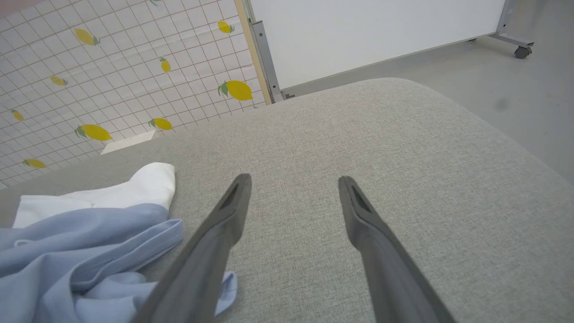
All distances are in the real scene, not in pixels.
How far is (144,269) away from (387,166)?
25.1cm

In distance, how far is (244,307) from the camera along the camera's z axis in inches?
6.20

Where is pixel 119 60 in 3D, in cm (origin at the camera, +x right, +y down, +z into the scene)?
(-54.5, -32.2, 69.6)

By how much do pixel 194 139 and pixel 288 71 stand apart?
76.3 cm

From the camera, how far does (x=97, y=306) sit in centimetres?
12.6

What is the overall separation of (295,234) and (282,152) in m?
0.11

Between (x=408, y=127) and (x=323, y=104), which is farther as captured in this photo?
(x=323, y=104)

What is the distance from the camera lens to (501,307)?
0.14 m

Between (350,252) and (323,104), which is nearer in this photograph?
(350,252)

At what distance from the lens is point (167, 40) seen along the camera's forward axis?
2.248 ft

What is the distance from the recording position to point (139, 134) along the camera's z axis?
0.88 metres

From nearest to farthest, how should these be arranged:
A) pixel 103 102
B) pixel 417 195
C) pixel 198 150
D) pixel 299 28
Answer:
1. pixel 417 195
2. pixel 198 150
3. pixel 103 102
4. pixel 299 28

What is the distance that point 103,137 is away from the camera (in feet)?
2.81

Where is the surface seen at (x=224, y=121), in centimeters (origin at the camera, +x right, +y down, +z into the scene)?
(-10.9, -6.7, 38.3)

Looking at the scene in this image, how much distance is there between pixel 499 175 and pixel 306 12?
35.12 inches

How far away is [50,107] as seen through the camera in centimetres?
74.5

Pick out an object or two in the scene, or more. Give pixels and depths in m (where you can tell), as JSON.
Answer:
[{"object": "shirt", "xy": [80, 242]}, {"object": "lemon-patterned tiled wall", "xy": [111, 67], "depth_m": 0.704}]

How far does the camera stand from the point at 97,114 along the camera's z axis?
79.5 cm
